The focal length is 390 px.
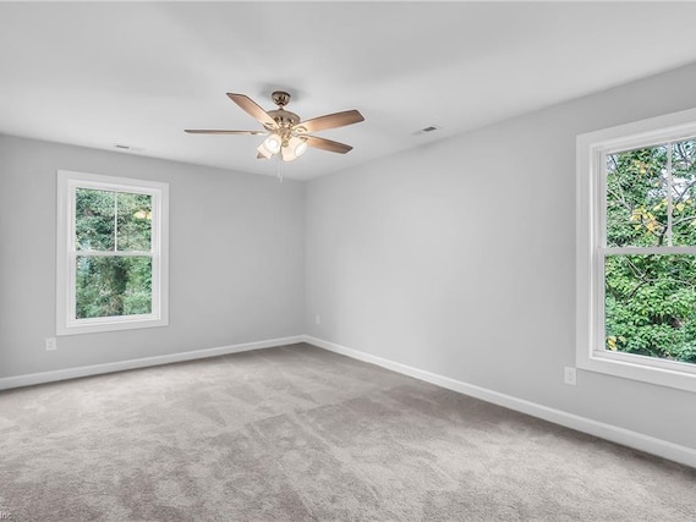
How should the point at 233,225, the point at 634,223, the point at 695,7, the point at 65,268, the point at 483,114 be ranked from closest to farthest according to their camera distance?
1. the point at 695,7
2. the point at 634,223
3. the point at 483,114
4. the point at 65,268
5. the point at 233,225

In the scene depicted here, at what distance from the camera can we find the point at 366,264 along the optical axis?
4.90 metres

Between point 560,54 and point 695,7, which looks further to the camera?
point 560,54

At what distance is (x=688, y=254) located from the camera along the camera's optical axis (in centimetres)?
248

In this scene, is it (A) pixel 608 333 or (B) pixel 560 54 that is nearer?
(B) pixel 560 54

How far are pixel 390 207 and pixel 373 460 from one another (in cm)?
281

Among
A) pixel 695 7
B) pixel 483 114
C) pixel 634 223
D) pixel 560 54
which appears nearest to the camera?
pixel 695 7

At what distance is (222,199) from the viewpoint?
17.2 ft

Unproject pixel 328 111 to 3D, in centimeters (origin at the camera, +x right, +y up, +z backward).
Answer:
(-16, 121, -321)

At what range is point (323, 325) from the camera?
561 centimetres

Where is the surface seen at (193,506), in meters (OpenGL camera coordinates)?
(-0.78, -1.25, -2.03)

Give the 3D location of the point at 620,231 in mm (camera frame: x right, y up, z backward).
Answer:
(1976, 213, -2785)

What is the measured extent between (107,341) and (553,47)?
492 centimetres

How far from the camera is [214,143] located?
4.11 m

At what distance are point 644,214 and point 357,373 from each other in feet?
9.87

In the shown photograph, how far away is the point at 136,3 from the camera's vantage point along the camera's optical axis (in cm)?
193

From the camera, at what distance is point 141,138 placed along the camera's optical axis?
3.97 metres

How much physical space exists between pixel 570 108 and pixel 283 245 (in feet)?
13.1

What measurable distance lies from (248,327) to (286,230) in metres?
1.48

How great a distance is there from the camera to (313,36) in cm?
217

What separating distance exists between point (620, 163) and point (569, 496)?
7.40ft

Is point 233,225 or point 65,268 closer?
point 65,268

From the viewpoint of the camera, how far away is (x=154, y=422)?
10.1ft
